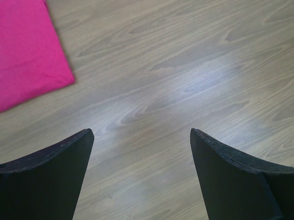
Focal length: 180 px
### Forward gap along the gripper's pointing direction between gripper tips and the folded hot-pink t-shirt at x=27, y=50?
0.236 meters

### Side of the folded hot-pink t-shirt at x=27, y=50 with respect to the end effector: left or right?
left

